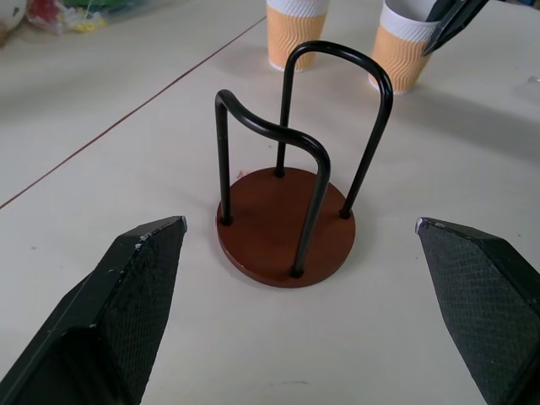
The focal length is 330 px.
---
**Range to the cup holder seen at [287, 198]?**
24.7 centimetres

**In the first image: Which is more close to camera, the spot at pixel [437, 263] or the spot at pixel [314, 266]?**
The spot at pixel [437, 263]

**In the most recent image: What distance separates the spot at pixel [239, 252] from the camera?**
21.7 centimetres

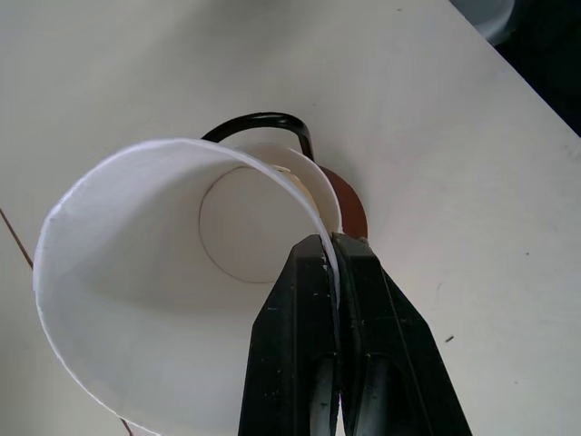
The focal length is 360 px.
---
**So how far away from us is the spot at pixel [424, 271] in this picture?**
24.0 centimetres

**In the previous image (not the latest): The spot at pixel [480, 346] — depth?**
7.3 centimetres

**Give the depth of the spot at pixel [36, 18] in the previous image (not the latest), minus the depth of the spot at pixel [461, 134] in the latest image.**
11.0 centimetres

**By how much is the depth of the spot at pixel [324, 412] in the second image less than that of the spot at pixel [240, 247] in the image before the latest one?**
15.6 centimetres

